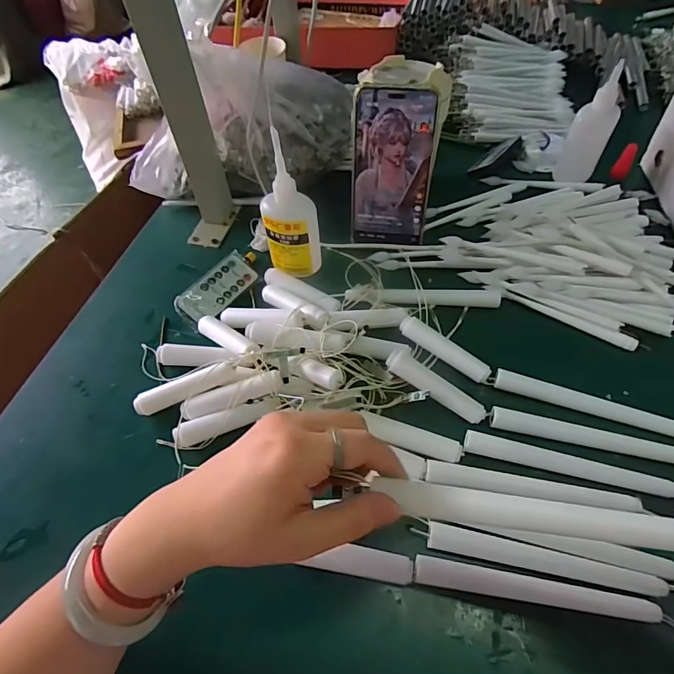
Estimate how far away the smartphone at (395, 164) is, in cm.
44.4
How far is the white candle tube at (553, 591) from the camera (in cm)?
28.9
